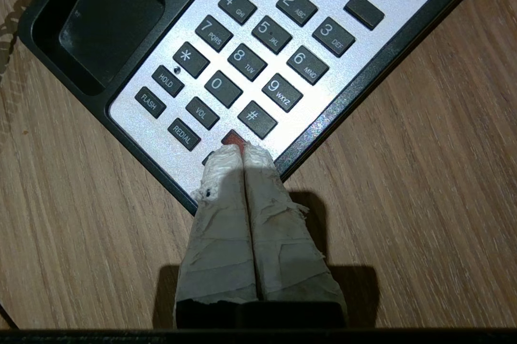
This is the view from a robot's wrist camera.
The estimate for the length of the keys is 1.5 cm.
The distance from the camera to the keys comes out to 13.2 cm.
